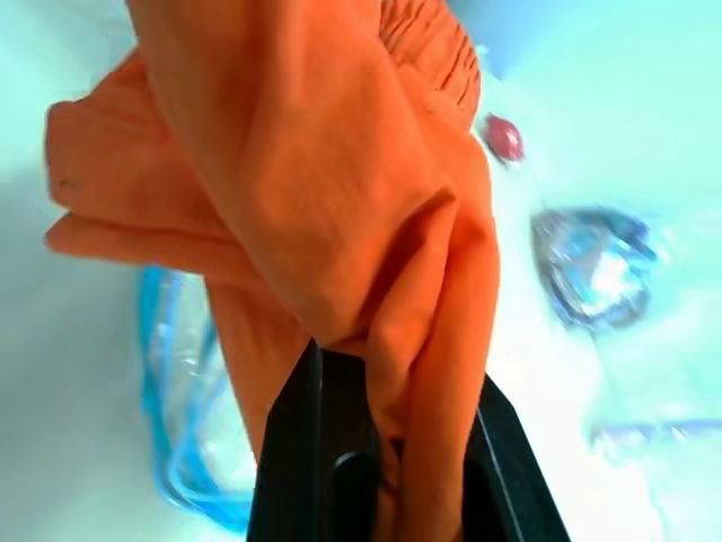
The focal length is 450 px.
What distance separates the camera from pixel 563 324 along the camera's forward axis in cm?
60.8

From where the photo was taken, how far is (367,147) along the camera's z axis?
0.197 feet

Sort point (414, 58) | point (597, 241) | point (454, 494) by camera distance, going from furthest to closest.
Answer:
1. point (597, 241)
2. point (414, 58)
3. point (454, 494)

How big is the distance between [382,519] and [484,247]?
0.041 metres

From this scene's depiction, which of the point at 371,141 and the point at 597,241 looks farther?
the point at 597,241

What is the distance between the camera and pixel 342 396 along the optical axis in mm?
61

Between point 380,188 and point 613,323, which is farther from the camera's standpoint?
point 613,323

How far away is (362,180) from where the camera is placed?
0.060 metres

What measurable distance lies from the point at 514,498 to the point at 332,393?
26 mm

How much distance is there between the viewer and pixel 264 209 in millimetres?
60

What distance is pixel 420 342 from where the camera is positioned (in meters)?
0.061

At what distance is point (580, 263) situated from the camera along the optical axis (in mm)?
614

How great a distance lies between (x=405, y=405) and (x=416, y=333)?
1.0cm

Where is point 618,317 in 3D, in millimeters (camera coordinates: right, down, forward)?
(375, 68, 621)

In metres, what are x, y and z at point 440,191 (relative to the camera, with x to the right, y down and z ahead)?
(0.013, -0.011, 0.064)

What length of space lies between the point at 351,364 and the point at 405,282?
1.4 centimetres

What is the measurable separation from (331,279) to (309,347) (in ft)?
0.037

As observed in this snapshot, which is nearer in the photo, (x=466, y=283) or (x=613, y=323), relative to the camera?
(x=466, y=283)

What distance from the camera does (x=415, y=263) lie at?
0.200 feet

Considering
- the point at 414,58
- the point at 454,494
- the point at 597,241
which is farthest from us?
the point at 597,241

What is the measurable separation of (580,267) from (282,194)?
0.641 meters

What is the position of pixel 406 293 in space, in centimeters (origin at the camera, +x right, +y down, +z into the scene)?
(0.7, 0.3, 6.0)

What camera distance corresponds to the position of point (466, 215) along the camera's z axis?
0.219 ft
